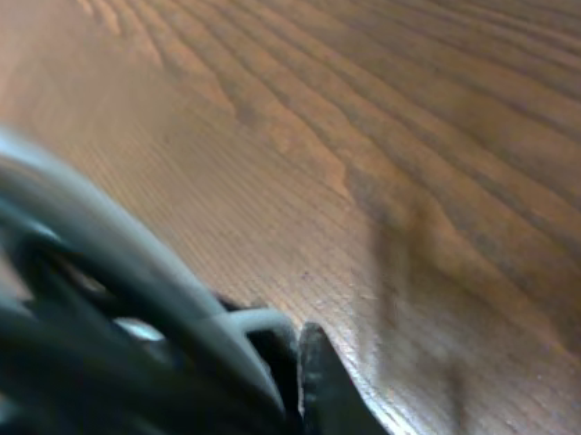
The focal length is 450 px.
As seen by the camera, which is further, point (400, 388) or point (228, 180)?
point (228, 180)

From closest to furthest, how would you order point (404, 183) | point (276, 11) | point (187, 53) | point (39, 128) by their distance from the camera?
point (404, 183)
point (276, 11)
point (187, 53)
point (39, 128)

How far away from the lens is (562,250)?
0.147 metres

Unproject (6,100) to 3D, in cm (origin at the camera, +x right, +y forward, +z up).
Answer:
(-27.8, 41.6, 11.5)

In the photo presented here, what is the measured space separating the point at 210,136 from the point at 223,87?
0.098 feet

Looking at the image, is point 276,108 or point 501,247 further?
point 276,108

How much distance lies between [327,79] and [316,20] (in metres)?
0.039

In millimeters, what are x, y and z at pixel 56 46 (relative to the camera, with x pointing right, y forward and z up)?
(-213, 389, 156)

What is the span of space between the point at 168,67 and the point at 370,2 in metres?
0.137

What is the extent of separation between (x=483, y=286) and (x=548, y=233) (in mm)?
26

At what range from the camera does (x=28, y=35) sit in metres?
0.432

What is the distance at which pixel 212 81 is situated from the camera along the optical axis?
10.19 inches

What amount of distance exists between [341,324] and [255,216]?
67 mm

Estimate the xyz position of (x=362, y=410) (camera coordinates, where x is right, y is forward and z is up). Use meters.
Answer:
(0.010, 0.064, -0.027)

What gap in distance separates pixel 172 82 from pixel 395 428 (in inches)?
9.00

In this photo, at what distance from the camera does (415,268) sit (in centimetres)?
16.9

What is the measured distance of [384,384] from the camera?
0.163m

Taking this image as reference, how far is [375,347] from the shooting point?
0.552ft

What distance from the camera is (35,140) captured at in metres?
0.359

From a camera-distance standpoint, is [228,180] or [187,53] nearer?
[228,180]

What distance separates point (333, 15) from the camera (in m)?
0.224

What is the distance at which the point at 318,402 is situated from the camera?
66 mm

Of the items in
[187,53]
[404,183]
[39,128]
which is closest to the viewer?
[404,183]
